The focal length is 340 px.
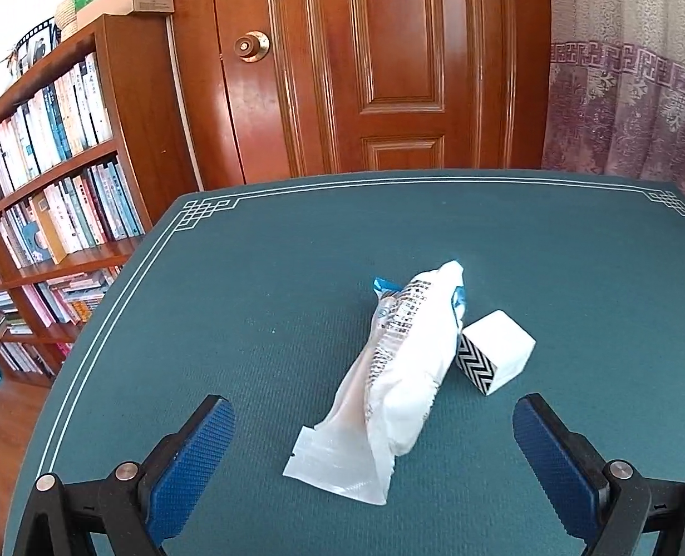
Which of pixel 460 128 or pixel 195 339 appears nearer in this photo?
pixel 195 339

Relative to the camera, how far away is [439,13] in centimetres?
54.1

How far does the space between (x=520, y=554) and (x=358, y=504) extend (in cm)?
8.2

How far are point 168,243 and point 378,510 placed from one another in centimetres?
33.6

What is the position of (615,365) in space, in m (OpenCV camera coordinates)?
(0.177, 0.055, 0.166)

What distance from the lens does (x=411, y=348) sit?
153mm

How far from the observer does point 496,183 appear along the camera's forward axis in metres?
0.364

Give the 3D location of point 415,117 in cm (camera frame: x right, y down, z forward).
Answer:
(15.4, -36.0, 69.3)

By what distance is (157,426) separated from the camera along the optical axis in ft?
0.593

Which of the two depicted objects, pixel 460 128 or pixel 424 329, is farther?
pixel 460 128

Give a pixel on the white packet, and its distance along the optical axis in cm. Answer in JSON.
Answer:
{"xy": [401, 369], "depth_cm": 14.3}

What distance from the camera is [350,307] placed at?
24.1cm

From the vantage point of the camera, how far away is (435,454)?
5.97 inches

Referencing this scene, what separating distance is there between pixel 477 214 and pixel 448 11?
555 millimetres

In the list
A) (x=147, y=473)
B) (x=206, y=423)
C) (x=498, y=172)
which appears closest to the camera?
(x=147, y=473)

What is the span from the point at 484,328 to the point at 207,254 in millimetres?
262

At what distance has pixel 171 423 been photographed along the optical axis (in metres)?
0.182

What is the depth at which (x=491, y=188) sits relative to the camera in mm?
356
